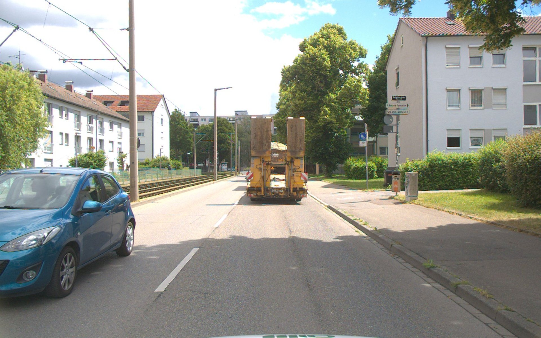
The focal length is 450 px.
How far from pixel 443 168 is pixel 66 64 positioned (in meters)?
19.4

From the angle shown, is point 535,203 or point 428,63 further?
point 428,63

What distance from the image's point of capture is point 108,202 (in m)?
6.36

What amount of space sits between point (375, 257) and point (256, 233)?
3458mm

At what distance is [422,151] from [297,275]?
2541 centimetres

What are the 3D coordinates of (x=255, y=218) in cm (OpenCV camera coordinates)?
(-57, 149, 1371)

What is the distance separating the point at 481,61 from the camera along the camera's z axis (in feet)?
98.4

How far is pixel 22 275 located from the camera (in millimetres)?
5103

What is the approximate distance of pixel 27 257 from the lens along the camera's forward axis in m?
5.15

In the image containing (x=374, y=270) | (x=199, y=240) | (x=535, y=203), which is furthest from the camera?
(x=535, y=203)

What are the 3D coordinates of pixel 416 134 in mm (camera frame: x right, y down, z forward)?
(9756, -2114, 31364)

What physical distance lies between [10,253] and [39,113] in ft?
103

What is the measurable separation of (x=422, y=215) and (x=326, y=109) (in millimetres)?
35127

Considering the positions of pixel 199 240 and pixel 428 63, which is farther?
pixel 428 63

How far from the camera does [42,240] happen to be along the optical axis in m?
5.35

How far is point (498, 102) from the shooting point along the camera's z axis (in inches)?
1173

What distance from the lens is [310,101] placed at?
49097mm

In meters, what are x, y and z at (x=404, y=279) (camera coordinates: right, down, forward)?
(1.78, 1.48, 6.23)

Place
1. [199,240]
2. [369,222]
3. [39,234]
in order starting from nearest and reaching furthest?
[39,234], [199,240], [369,222]

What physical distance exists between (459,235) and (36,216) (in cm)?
753

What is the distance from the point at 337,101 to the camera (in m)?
48.0

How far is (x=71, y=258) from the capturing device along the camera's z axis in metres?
5.39

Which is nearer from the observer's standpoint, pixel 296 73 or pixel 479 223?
pixel 479 223
